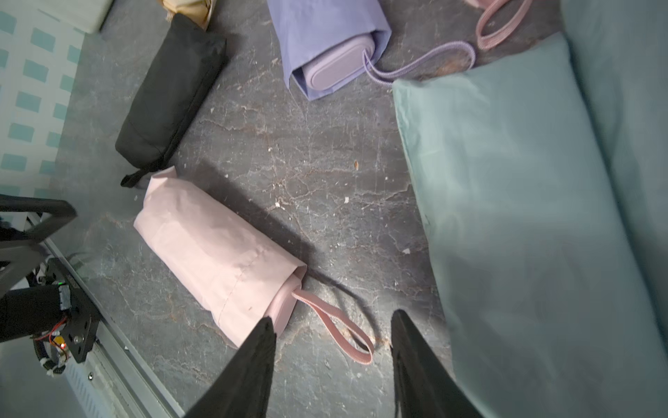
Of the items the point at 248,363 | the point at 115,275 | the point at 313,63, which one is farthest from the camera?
the point at 115,275

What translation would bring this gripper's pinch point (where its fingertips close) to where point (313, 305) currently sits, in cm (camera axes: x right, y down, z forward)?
(-1.1, 1.5, 6.4)

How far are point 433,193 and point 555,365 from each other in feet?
0.25

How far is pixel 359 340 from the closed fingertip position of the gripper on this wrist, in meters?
0.08

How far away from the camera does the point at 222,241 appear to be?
17.4 centimetres

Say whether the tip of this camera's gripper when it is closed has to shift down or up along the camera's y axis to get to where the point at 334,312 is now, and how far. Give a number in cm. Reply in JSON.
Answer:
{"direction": "down", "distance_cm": 1.8}

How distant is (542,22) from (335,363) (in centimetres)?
23.4

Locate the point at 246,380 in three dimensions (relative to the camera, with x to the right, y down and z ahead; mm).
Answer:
(-26, 53, 75)

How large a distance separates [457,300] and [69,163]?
65.2cm

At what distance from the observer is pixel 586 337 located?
8.6cm

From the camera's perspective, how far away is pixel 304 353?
17.8 cm

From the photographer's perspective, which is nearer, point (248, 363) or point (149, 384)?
point (248, 363)

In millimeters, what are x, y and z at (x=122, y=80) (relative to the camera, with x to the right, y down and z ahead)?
(-327, -181, 370)

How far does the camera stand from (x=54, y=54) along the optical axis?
0.47 m

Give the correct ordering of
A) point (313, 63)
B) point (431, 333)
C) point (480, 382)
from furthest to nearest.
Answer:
point (313, 63) > point (431, 333) > point (480, 382)

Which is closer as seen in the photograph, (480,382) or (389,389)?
(480,382)

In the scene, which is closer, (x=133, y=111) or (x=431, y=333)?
(x=431, y=333)

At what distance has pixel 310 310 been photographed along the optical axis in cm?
18.0

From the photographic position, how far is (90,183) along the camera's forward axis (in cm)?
38.6

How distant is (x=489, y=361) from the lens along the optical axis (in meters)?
0.10

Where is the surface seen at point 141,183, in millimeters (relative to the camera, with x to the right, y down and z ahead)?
(-251, -23, 313)

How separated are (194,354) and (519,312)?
27.2 cm

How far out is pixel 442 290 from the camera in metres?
0.12

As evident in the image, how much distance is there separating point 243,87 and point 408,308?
241mm

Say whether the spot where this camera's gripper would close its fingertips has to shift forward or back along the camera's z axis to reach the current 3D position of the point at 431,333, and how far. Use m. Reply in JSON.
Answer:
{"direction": "forward", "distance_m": 0.046}

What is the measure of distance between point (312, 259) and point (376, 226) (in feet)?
0.19

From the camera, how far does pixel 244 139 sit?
233mm
